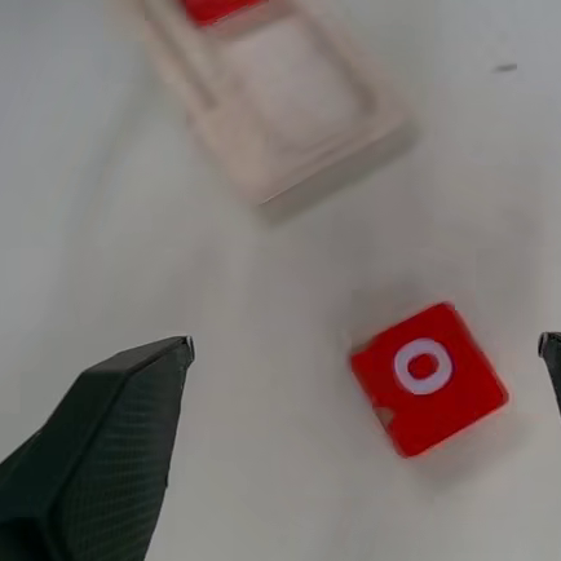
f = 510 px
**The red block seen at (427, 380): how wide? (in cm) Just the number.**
3.4

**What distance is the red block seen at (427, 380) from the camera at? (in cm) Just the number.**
14.3

